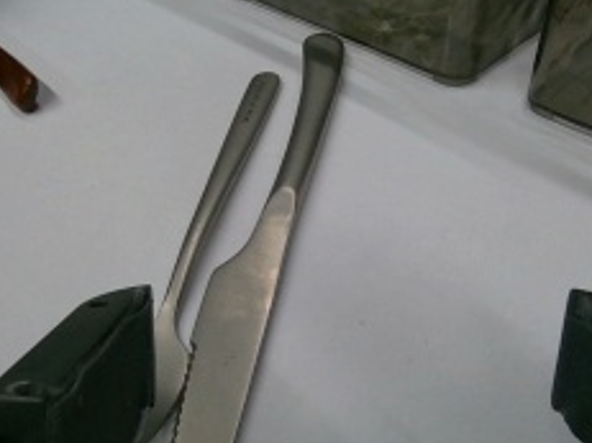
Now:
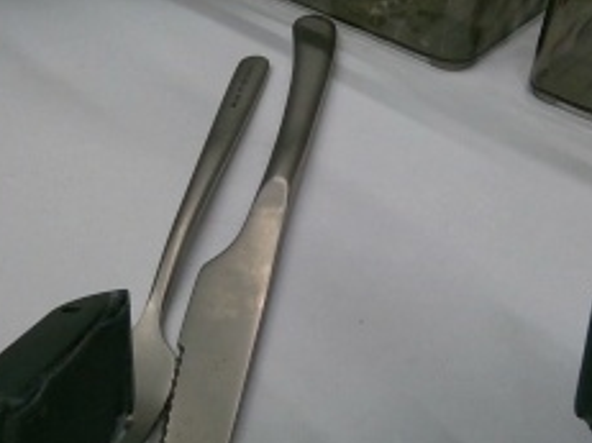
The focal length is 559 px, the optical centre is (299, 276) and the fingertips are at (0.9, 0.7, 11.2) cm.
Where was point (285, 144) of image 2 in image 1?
[293, 156]
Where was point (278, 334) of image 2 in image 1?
[283, 333]
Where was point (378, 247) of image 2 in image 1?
[379, 253]
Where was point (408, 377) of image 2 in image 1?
[404, 374]
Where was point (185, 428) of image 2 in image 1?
[196, 419]
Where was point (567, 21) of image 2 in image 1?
[563, 41]
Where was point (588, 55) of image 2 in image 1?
[583, 72]
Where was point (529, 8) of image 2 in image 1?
[528, 27]
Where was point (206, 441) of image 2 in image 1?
[215, 431]
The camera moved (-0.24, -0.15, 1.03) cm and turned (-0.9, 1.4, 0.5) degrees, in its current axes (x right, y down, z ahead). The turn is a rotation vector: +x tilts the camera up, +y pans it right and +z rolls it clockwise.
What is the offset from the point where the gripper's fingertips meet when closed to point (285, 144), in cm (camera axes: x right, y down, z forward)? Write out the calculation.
Match in image 1: (293, 156)
Lens distortion: small
With the camera's turn undone = (293, 156) rotated by (0.9, -1.4, -0.5) degrees = (278, 147)
Parallax in x = 278 - 285 = -7 px, too small to triangulate
Depth by eye ~ 18.9 cm
Right of the camera = (x - centre x) * depth / focal length = (285 - 299) * 18.9 / 559 = -0.5 cm
Down from the camera = (y - centre y) * depth / focal length = (144 - 276) * 18.9 / 559 = -4.5 cm
Offset = (right, down, depth) - fingertips = (-0.5, -4.5, 18.9) - (0.9, 0.7, 11.2) = (-1.4, -5.2, 7.7) cm
Would the fingertips close on that exact spot? no
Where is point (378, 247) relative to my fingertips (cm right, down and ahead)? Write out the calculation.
Match in image 1: (379, 253)
Lens distortion: small
With the camera's turn undone = (379, 253) rotated by (0.9, -1.4, -0.5) degrees = (365, 244)
Parallax in x = 365 - 378 = -13 px
Pixels from centre = 365 - 299 = 66 px
Depth = (focal length * move right - pixels from centre * move ahead) / parallax = (559 * (-0.24) - 66 * 1.03) / (-13) = (-134.16 - 67.98) / (-13) = -202.14 / (-13) = 15.5 cm
Right of the camera = (x - centre x) * depth / focal length = (378 - 299) * 15.5 / 559 = 2.2 cm
Down from the camera = (y - centre y) * depth / focal length = (247 - 276) * 15.5 / 559 = -0.8 cm
Offset = (right, down, depth) - fingertips = (2.2, -0.8, 15.5) - (0.9, 0.7, 11.2) = (1.3, -1.5, 4.3) cm
Would the fingertips close on that exact spot? no
